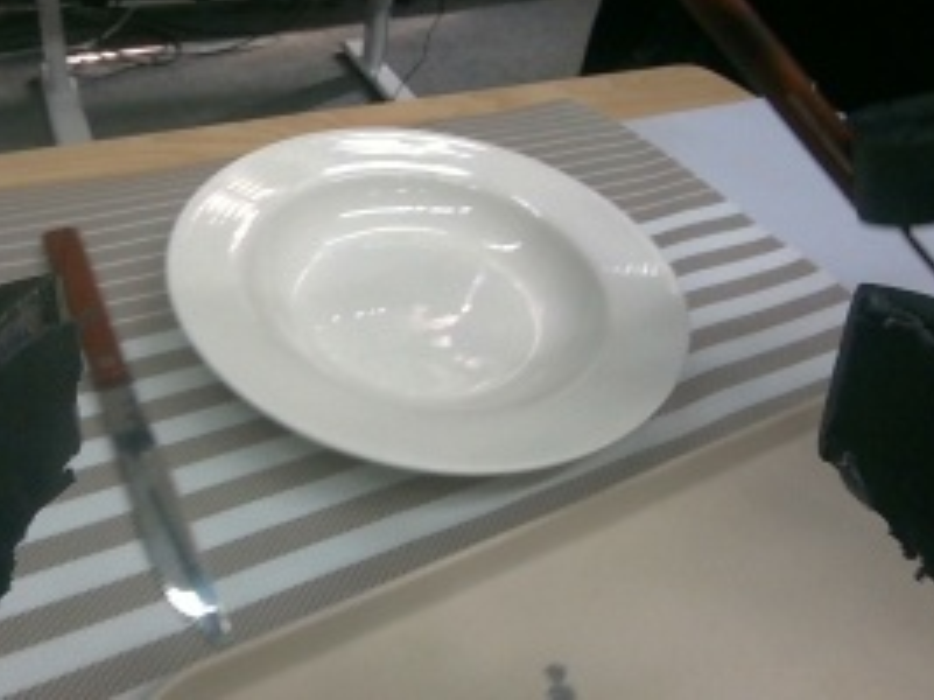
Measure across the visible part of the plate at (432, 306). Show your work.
Actual span ≈ 20.2 cm
Edge pixels: (174, 238), (680, 365)
Span in pixels = √((680 - 174)² + (365 - 238)²) = 522 px
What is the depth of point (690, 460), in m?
0.279
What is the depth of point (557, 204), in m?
0.370
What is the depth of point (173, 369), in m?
0.299
